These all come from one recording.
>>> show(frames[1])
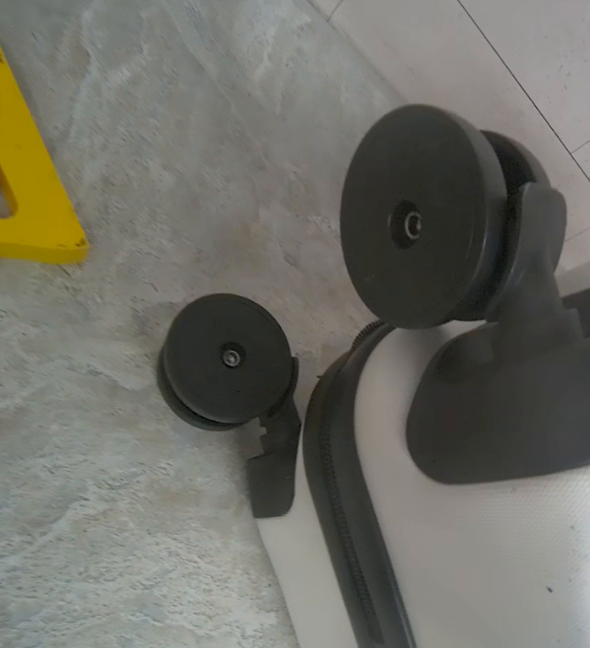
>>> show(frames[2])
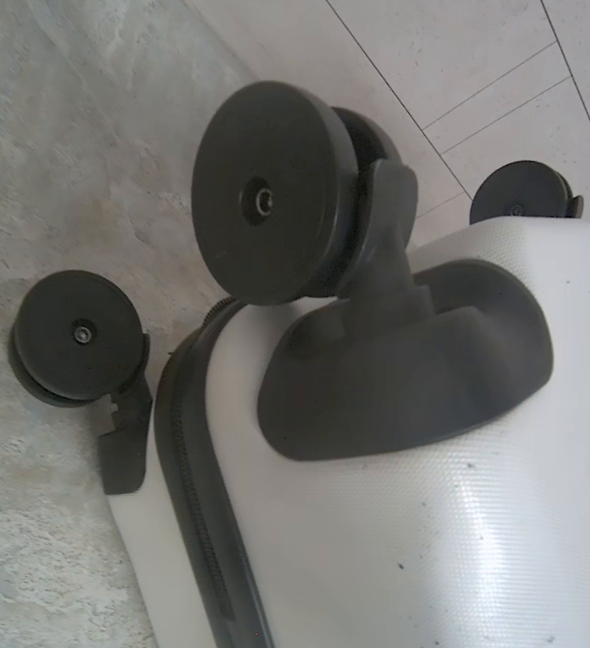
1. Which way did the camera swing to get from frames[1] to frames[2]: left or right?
Right
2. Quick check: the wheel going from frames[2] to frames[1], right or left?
Right
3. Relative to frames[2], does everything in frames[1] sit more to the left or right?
Right
